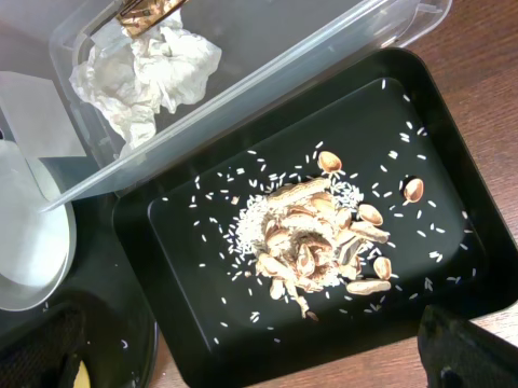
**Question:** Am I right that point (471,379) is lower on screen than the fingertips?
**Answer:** Yes.

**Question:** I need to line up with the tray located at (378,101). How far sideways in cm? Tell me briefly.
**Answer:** 9.9cm right or so.

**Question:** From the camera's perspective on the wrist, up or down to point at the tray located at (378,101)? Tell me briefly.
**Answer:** Head up to aim at the tray located at (378,101).

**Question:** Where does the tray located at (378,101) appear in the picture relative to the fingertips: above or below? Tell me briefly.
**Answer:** The tray located at (378,101) appears above the fingertips in the picture.

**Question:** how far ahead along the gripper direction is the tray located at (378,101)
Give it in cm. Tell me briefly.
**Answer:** 20.5cm or so.

